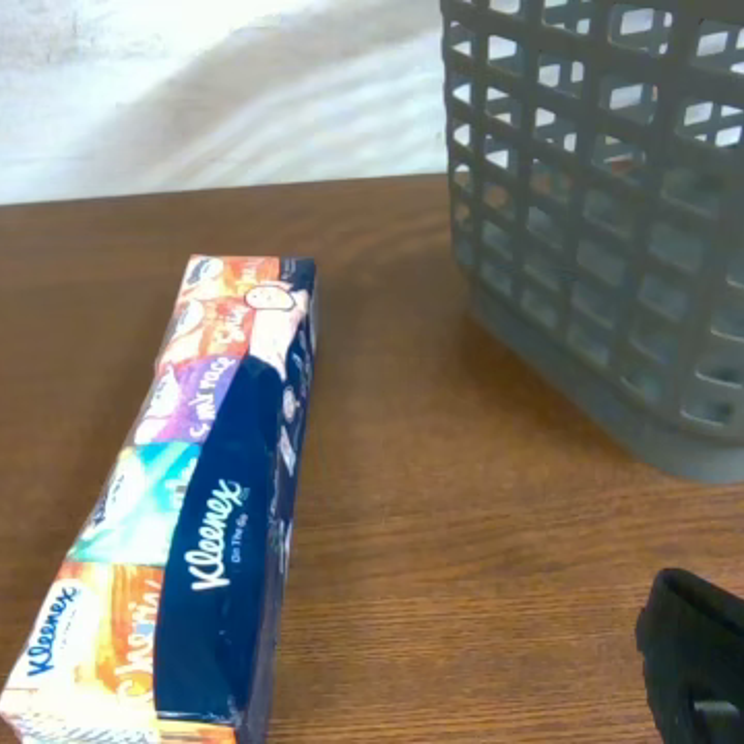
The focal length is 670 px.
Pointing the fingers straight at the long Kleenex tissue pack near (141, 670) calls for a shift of 51 mm to the left and 95 mm down.
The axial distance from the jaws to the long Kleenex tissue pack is 69 mm.
